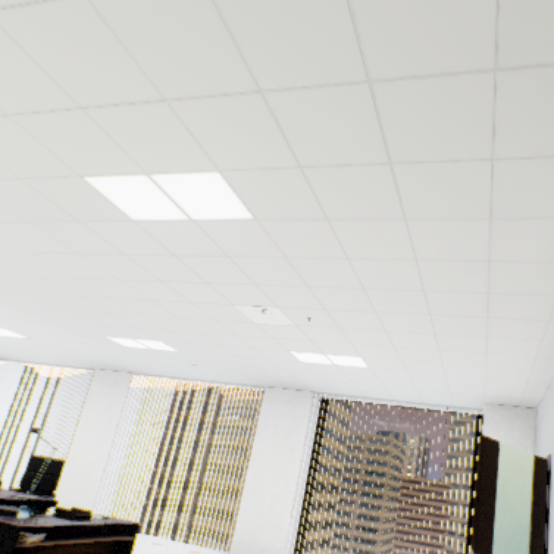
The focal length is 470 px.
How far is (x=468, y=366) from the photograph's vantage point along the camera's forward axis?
17.0ft

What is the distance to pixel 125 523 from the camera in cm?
591

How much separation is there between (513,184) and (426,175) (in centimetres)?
44

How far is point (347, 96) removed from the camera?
2.16 meters

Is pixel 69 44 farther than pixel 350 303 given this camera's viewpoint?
No

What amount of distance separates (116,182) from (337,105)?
1.68 meters

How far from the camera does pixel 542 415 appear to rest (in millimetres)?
5578

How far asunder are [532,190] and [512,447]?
5301 millimetres

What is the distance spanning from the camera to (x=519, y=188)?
7.74 feet

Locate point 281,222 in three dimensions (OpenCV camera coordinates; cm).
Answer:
(5, -34, 325)

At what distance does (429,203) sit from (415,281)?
1.02 m

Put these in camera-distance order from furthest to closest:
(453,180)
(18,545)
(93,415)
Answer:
(93,415) → (18,545) → (453,180)

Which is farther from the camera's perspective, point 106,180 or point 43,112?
point 106,180

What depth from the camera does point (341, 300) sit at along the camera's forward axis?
422 centimetres

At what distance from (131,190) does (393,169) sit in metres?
1.74

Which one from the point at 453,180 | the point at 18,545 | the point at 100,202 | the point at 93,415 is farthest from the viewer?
the point at 93,415

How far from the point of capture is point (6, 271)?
217 inches

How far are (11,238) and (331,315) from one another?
2.88 metres

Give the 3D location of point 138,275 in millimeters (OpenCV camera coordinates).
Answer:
(-1258, 30, 4768)

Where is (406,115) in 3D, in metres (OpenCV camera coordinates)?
(0.59, -0.70, 2.16)

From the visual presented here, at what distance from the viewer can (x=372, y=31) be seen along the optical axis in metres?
1.86

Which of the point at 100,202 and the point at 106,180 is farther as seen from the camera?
the point at 100,202

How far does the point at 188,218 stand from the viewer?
3.50 m
